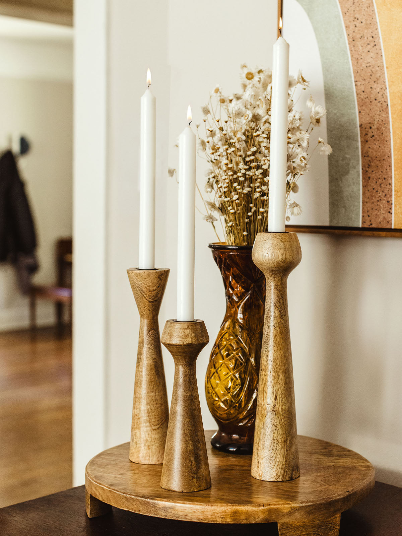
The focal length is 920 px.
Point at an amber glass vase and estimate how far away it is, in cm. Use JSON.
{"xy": [236, 350], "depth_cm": 124.9}
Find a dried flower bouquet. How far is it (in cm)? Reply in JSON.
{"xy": [252, 153], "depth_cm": 124.1}
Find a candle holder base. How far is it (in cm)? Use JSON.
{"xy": [149, 369], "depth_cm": 124.3}
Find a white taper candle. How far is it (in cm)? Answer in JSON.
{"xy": [186, 223], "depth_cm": 111.2}
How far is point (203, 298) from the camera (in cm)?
158.7
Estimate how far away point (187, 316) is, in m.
1.12
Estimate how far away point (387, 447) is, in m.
1.33
